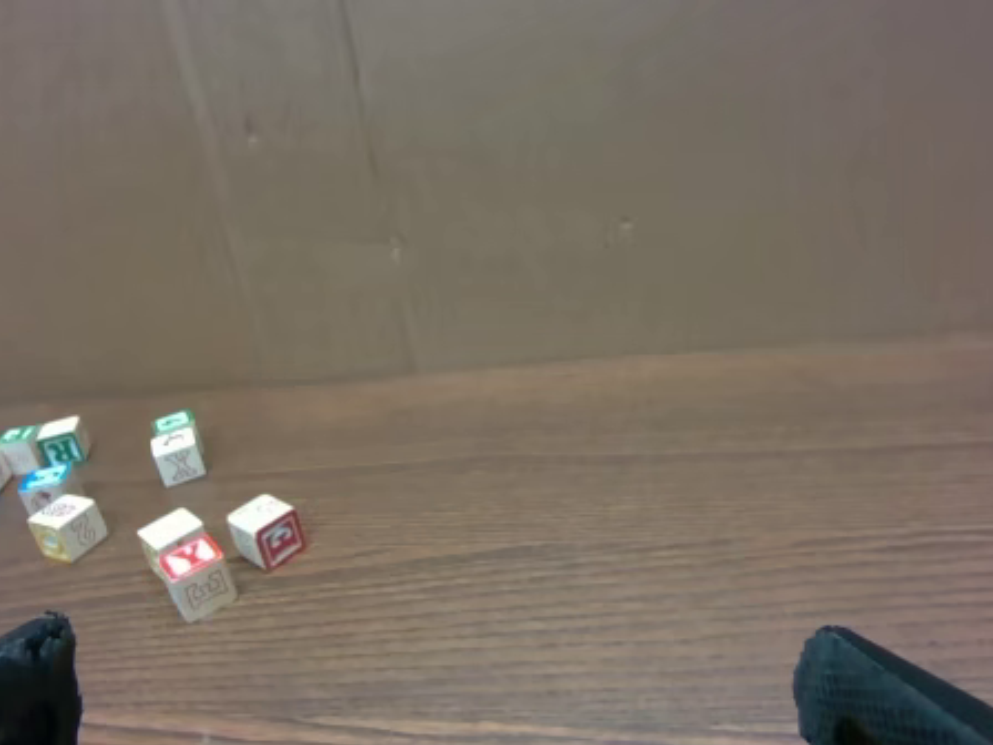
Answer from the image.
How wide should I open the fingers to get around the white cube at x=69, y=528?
It's about 4.3 cm across.

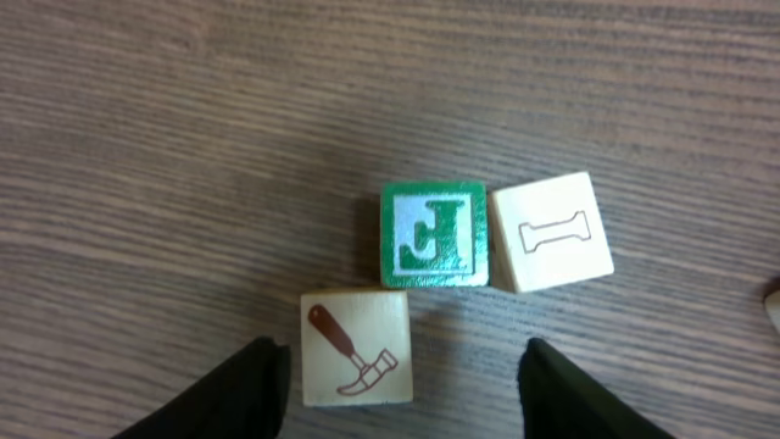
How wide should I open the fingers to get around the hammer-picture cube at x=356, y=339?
It's about 2.9 cm across.

